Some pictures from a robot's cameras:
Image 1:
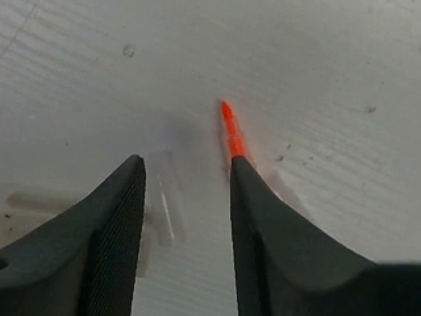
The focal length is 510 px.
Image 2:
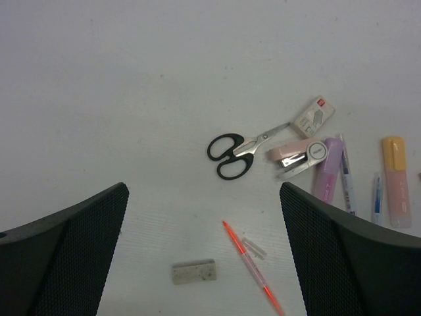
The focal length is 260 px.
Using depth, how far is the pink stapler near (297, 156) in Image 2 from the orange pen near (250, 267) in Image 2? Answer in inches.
5.9 inches.
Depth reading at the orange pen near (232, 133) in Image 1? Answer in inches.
6.9 inches.
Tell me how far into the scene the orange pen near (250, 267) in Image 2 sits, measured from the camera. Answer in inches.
12.5 inches.
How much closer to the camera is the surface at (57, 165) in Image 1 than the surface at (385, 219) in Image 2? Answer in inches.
6.0 inches.
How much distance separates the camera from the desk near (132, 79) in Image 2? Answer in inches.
13.4 inches.
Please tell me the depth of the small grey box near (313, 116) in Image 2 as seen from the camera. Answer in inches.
12.8 inches.
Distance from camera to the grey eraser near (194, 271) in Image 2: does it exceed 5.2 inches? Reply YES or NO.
YES.
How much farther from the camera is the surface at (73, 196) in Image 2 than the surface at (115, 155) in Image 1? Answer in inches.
5.6 inches.
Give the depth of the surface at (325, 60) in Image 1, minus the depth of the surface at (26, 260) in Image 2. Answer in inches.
4.0 inches.
